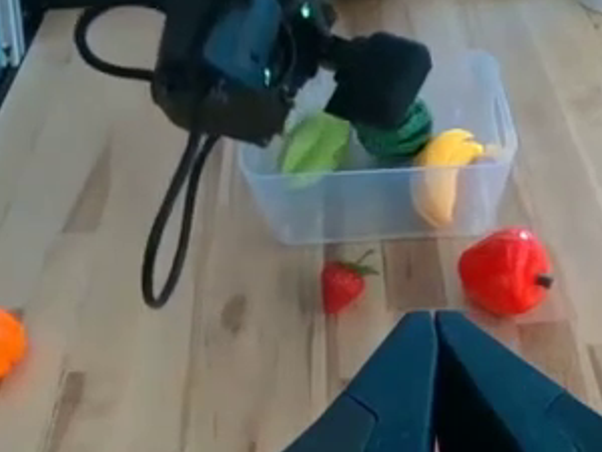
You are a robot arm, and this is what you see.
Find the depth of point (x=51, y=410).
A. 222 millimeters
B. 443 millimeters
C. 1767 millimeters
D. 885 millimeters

B. 443 millimeters

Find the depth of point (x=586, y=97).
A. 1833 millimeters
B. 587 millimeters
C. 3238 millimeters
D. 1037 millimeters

B. 587 millimeters

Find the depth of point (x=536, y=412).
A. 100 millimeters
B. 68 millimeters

B. 68 millimeters

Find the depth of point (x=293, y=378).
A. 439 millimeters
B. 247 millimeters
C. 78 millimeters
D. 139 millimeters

A. 439 millimeters

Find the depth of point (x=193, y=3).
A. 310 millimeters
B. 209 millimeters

A. 310 millimeters

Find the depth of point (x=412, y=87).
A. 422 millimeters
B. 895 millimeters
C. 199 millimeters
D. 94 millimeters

A. 422 millimeters

